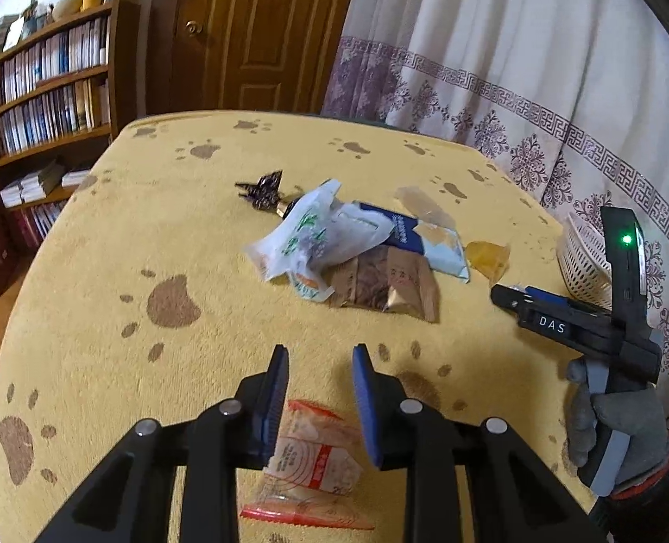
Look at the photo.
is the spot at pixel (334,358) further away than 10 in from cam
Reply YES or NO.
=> NO
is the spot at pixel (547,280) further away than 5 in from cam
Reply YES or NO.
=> YES
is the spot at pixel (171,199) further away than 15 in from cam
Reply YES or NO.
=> NO
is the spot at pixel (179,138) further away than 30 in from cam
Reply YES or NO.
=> NO
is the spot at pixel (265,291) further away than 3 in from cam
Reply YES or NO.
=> YES
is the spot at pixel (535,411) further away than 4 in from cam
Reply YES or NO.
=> YES
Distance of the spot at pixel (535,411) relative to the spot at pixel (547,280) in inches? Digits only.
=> 8.1
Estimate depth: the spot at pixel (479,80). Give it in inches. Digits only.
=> 22.0
